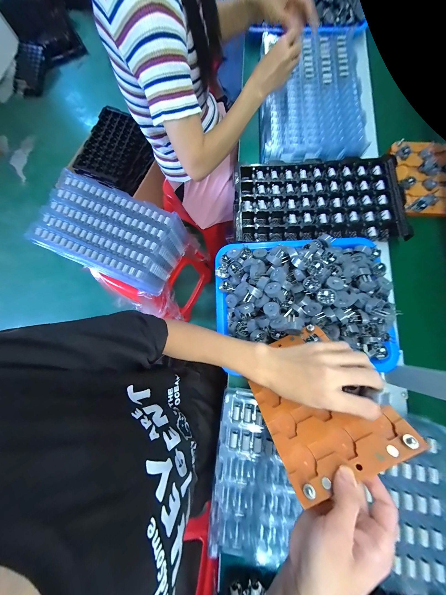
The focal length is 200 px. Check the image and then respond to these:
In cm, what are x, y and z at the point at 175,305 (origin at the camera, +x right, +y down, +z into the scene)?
(-19.5, 3.3, 80.3)

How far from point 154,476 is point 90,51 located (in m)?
2.476

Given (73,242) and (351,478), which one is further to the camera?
(73,242)

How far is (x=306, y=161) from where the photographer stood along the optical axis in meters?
0.457

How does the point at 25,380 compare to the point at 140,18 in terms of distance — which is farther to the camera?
the point at 140,18

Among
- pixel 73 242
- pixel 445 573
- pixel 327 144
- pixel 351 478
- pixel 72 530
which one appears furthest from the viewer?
pixel 73 242

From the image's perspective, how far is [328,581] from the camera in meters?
0.169

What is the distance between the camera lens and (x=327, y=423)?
0.251 m

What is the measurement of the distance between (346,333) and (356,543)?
0.849 ft

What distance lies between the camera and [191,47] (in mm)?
374

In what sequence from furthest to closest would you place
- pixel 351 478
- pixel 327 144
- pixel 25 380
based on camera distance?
pixel 327 144, pixel 351 478, pixel 25 380

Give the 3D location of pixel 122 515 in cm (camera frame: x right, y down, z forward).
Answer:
(-8.1, 17.6, 16.0)

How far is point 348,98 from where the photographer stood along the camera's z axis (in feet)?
1.525

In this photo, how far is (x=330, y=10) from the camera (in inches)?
19.62

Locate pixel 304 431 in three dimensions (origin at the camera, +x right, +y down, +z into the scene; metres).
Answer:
(0.105, 0.171, 0.253)

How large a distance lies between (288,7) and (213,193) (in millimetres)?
405

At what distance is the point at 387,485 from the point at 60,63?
112.22 inches

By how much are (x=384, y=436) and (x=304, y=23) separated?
801 mm

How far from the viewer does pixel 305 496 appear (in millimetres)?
209

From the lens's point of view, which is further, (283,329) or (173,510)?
(283,329)

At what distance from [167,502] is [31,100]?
2295 mm

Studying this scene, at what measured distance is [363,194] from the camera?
0.434m

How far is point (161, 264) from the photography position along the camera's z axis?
601 mm
